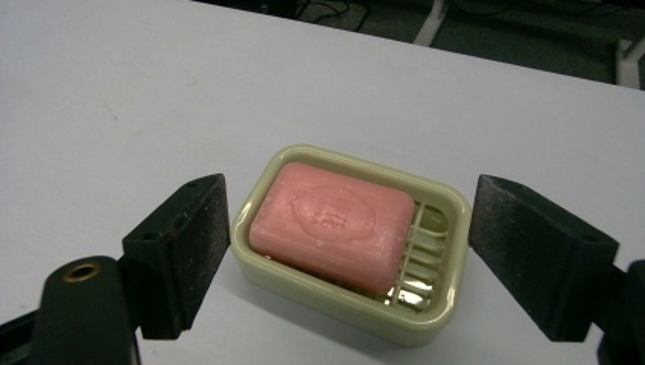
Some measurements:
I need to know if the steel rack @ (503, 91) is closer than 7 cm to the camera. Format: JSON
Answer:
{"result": null}
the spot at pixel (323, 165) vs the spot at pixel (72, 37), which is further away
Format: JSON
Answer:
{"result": "spot at pixel (72, 37)"}
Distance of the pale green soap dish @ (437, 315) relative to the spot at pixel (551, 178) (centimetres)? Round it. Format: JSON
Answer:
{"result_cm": 15}
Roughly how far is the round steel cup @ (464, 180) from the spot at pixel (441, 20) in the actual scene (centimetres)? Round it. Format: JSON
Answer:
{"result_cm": null}
